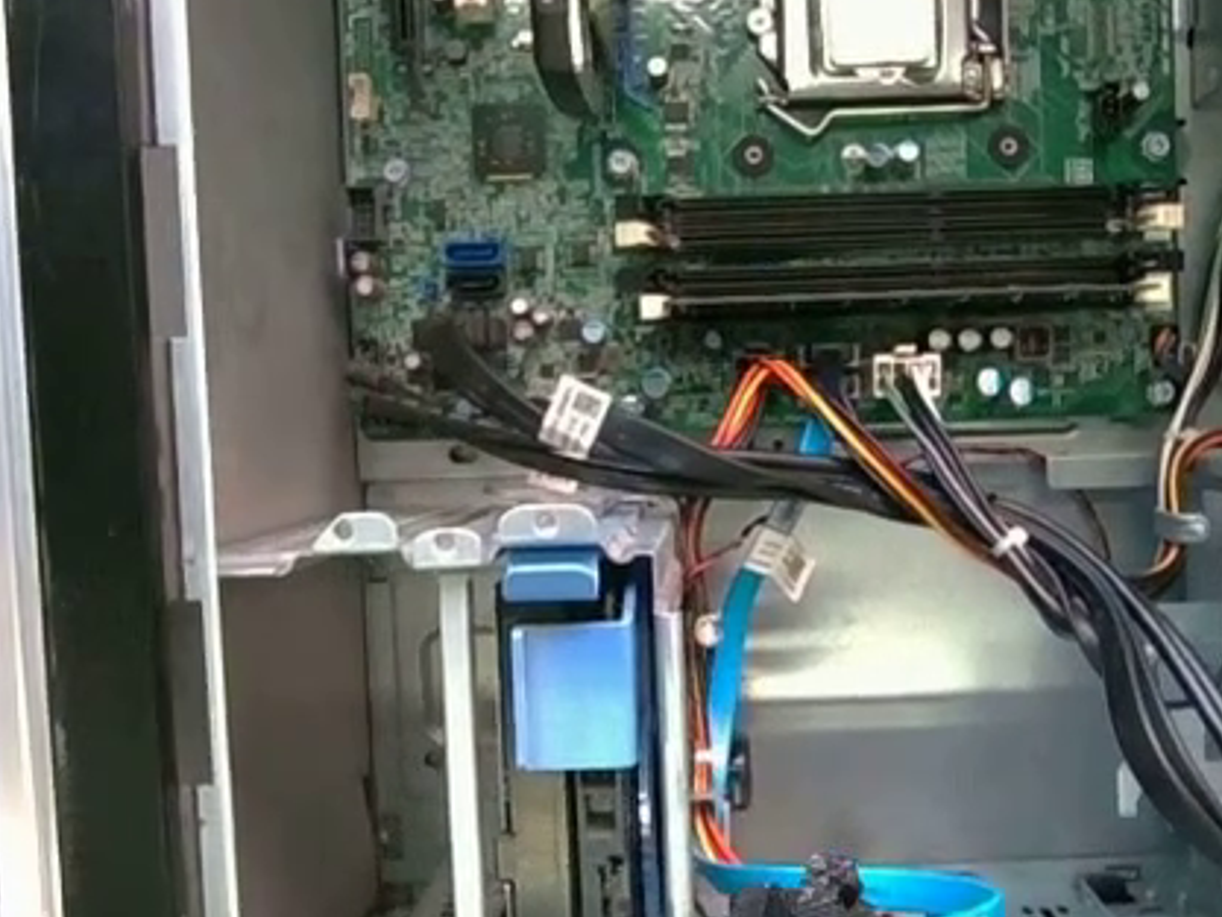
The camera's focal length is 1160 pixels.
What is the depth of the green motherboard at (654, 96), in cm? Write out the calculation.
Actual span ≈ 24.1 cm
Opposite edges: (347, 96), (1173, 96)
Span in pixels = 1173 - 347 = 826 px
Depth = focal length × actual span / span in pixels = 1160 × 24.1 / 826 = 33.8 cm
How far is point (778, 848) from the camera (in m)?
0.369
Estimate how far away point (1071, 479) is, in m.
0.349
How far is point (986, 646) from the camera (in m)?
0.365
